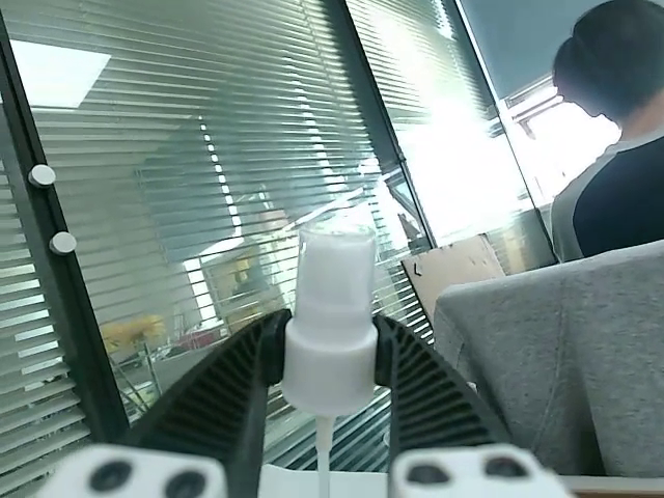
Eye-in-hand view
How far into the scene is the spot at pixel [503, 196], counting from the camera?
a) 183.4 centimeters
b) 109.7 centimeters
a
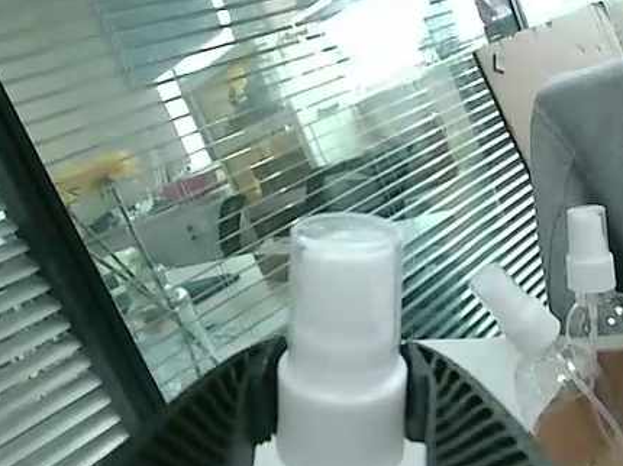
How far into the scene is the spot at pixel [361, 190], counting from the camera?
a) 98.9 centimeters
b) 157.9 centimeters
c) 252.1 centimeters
a
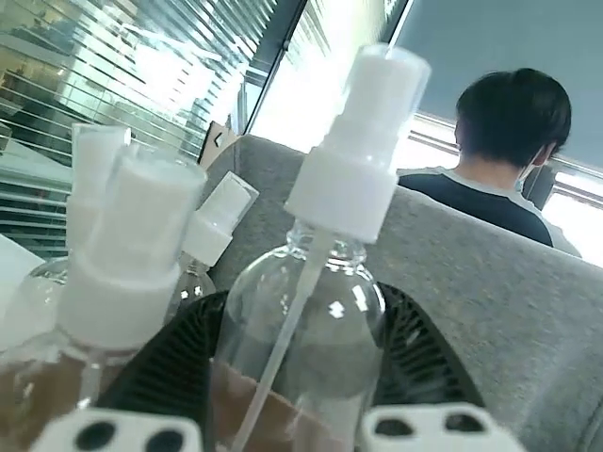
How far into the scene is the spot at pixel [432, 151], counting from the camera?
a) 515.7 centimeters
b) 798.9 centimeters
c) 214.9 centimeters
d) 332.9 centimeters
c
